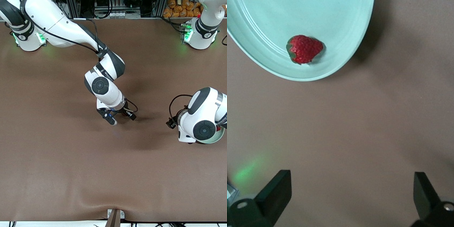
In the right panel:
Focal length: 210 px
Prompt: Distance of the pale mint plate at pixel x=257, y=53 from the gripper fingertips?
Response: Around 0.197 m to the pale mint plate at pixel x=257, y=53.

